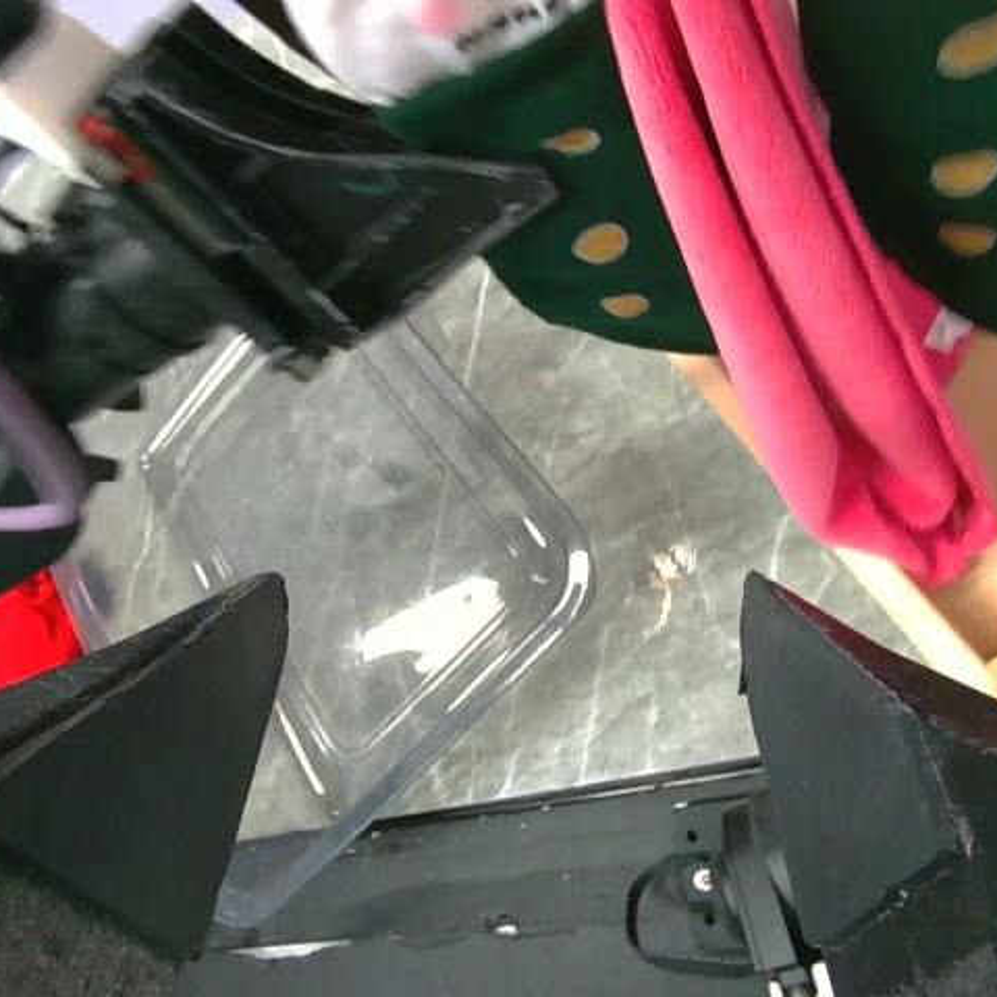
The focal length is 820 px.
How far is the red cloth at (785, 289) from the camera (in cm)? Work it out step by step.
True size ≈ 5.2 cm
Edge pixels: (709, 318), (880, 254)
Size in the image = sqrt((880 - 709)^2 + (318 - 254)^2) = 183 px
Depth = focal length * true size / size in the image = 820 * 5.2 / 183 = 23.3 cm
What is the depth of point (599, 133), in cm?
23.2
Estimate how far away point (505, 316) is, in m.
0.549
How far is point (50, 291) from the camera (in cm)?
25.0
